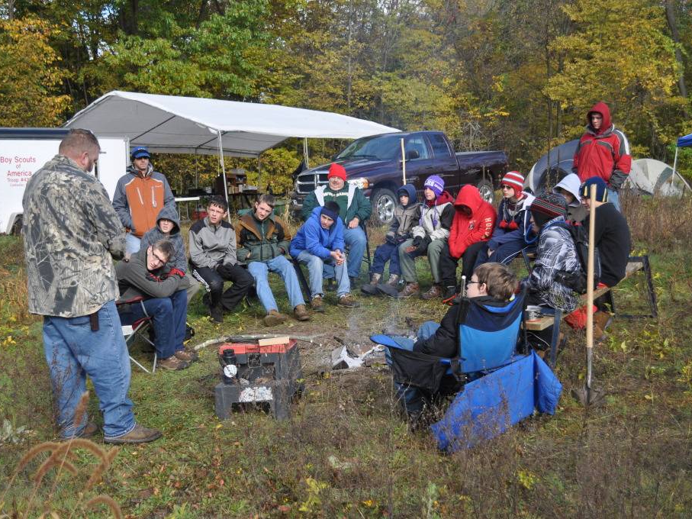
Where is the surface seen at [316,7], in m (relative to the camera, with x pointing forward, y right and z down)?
(24.08, -1.04, -8.79)

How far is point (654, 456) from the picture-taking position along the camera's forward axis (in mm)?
3444

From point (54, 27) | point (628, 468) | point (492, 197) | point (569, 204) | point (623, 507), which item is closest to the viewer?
point (623, 507)

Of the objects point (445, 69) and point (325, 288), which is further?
point (445, 69)

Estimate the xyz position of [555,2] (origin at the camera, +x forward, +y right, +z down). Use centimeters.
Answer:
(2305, 696, -852)

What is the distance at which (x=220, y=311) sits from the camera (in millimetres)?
6853

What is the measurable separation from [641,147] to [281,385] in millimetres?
20348

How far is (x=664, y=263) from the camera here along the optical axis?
313 inches

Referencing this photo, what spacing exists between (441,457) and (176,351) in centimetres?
275

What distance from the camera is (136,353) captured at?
229 inches

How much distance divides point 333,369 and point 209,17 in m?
19.2

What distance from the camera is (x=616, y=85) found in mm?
19879

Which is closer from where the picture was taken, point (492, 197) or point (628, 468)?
point (628, 468)

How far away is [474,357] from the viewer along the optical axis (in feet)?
12.6

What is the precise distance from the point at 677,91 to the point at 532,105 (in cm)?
455

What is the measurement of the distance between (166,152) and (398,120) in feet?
34.9

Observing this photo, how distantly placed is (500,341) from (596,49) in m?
17.7

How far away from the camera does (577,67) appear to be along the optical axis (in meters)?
19.7

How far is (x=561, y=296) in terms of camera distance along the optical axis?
4.91 meters

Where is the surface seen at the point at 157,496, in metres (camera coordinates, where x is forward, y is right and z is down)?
(3.35, -0.92, 1.16)

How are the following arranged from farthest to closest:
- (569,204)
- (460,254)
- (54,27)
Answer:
(54,27) > (460,254) > (569,204)

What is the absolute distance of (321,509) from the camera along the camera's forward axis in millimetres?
3108

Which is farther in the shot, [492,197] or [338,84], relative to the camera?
[338,84]
